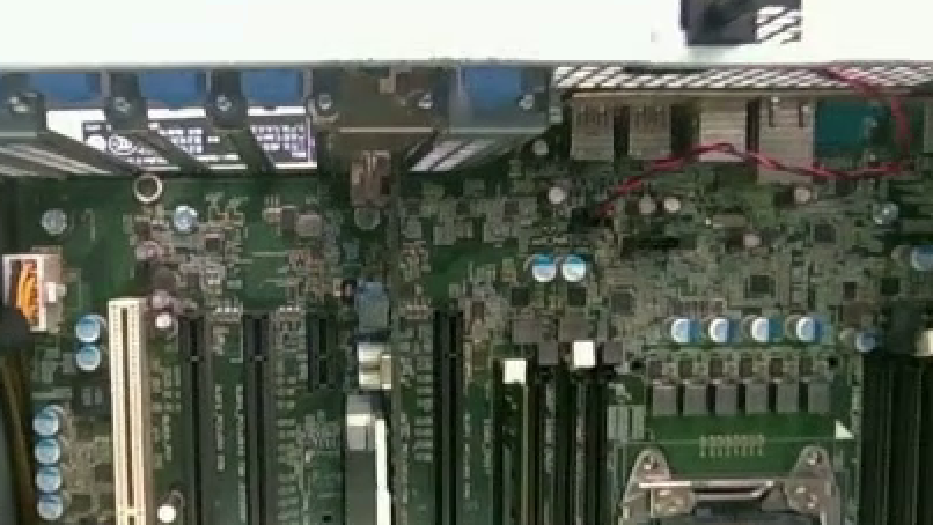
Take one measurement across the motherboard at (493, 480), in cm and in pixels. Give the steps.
Physical size ≈ 27.3 cm
Edges: (40, 519), (862, 450)
Size in the image = √((862 − 40)² + (519 − 450)²) = 825 px
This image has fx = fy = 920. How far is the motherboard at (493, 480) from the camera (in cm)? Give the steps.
Depth = focal length × physical size / size in the image = 920 × 27.3 / 825 = 30.4 cm
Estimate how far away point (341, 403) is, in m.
0.30
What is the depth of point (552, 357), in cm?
28.1
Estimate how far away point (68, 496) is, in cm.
29.6
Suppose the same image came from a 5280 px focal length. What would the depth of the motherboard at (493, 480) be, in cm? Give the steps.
Depth = focal length × physical size / size in the image = 5280 × 27.3 / 825 = 174.7 cm
